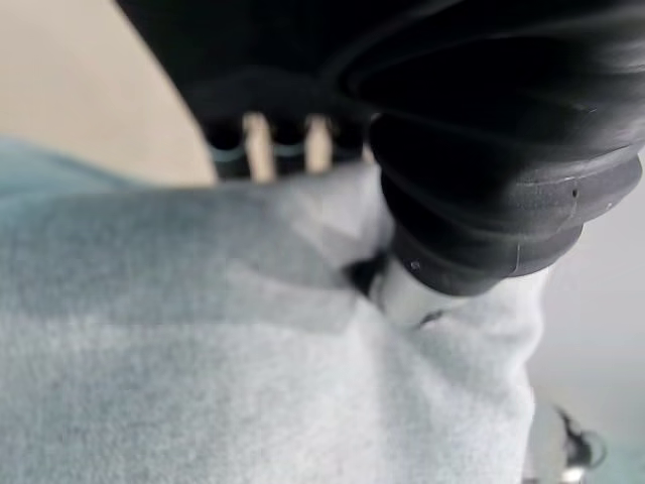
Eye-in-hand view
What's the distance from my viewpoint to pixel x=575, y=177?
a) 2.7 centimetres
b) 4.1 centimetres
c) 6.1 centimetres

c)

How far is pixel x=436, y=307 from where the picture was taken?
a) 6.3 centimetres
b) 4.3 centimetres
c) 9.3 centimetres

c)

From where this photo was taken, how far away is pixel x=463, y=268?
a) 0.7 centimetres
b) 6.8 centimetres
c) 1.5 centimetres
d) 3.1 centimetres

b)

